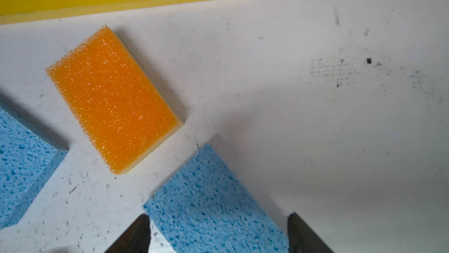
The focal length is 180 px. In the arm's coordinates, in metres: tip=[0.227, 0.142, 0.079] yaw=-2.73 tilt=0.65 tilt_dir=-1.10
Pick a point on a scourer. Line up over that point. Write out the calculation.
Scourer: pixel (224, 236)
Spot straight below the gripper: (220, 195)
Error right in the image ≈ 0.004 m
Error up in the image ≈ -0.031 m
Image right, in the arm's axes = (cos(yaw), sin(yaw)) = (cos(-2.73), sin(-2.73)) = (-0.916, -0.400)
Image up, in the arm's axes = (-sin(yaw), cos(yaw)) = (0.400, -0.916)
Move = error right × image right + error up × image up = 0.004 × (-0.916, -0.400) + (-0.031) × (0.400, -0.916) = (-0.016, 0.027) m
New position = tip + move = (0.227, 0.142) + (-0.016, 0.027) = (0.211, 0.169) m
Length of the move = √((-0.016)² + 0.027²) = 0.031 m
Already lined up (within 0.02 m)? 0.031 ≥ 0.02, so no
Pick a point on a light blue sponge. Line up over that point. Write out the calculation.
Light blue sponge: pixel (11, 158)
Spot straight below the gripper: (220, 195)
Error right in the image ≈ -0.184 m
Error up in the image ≈ 0.030 m
Image right, in the arm's axes = (cos(yaw), sin(yaw)) = (cos(-2.73), sin(-2.73)) = (-0.916, -0.400)
Image up, in the arm's axes = (-sin(yaw), cos(yaw)) = (0.400, -0.916)
Move = error right × image right + error up × image up = -0.184 × (-0.916, -0.400) + 0.030 × (0.400, -0.916) = (0.181, 0.046) m
New position = tip + move = (0.227, 0.142) + (0.181, 0.046) = (0.408, 0.188) m
Length of the move = √(0.181² + 0.046²) = 0.187 m
Already lined up (within 0.02 m)? 0.187 ≥ 0.02, so no
